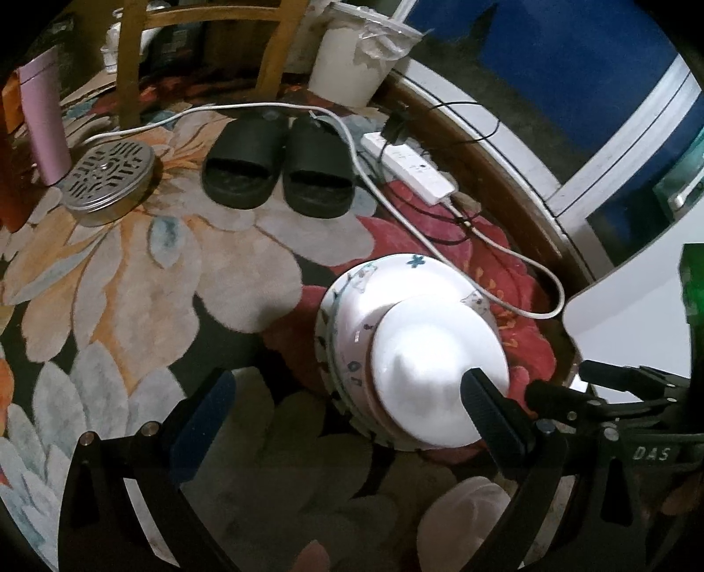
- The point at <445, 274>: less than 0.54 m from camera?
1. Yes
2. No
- 1
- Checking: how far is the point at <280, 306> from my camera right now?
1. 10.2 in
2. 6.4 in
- 1
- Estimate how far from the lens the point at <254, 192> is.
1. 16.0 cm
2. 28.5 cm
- 2
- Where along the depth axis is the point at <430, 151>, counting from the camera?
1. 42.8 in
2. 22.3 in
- 2
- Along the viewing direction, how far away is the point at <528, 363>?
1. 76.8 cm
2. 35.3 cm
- 2
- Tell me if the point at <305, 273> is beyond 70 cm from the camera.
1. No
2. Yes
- 1
